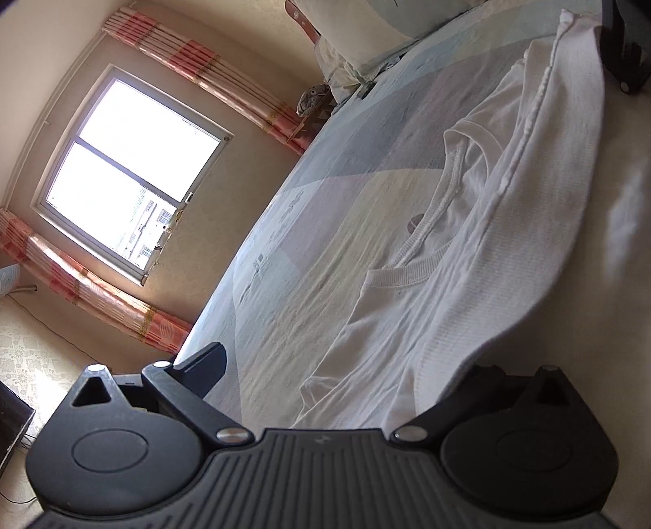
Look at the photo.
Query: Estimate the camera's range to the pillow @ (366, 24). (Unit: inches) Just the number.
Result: 25.5
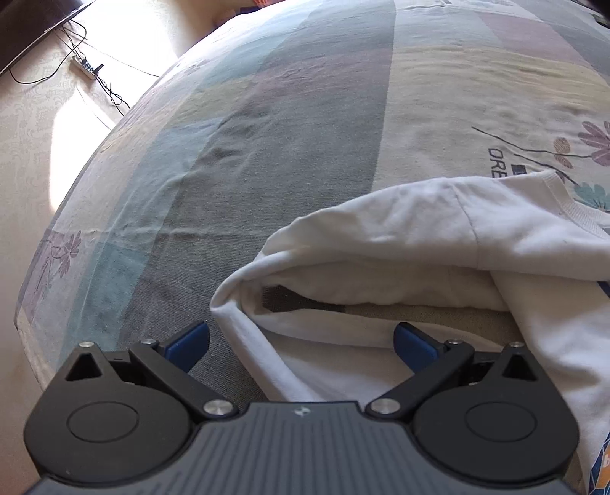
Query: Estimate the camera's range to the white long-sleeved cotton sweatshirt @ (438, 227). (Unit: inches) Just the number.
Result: 5.2
